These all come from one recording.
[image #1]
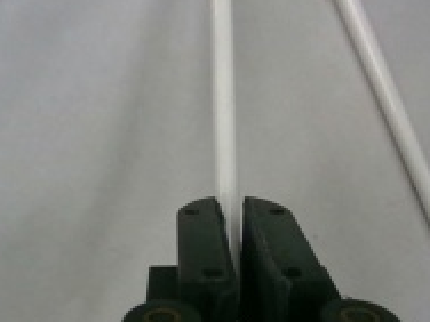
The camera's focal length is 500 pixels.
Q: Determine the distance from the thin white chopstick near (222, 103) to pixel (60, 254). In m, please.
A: 0.070 m
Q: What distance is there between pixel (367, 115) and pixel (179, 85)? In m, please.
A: 0.063 m
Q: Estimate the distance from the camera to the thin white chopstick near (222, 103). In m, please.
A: 0.163 m
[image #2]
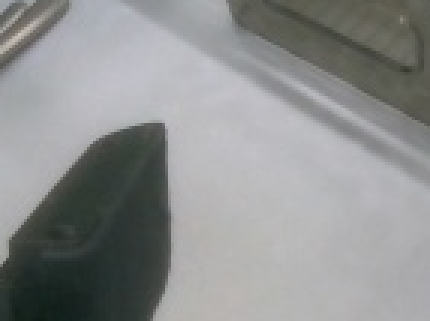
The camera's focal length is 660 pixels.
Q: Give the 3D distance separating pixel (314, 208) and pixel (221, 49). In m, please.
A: 0.102 m
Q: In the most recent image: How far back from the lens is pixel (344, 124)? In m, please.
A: 0.277 m
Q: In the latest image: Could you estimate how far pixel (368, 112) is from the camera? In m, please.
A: 0.277 m
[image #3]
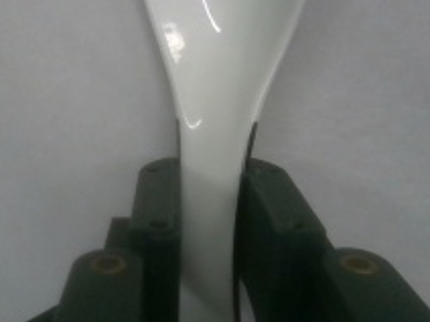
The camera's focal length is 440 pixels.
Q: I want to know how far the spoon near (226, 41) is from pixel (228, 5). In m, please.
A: 0.008 m
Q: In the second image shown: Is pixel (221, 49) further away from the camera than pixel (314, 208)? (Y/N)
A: Y
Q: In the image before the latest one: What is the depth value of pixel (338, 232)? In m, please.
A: 0.251 m
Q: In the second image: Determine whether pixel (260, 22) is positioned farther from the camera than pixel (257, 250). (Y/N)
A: Y
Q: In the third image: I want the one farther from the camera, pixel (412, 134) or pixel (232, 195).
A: pixel (412, 134)
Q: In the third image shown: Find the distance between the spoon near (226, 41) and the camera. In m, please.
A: 0.091 m
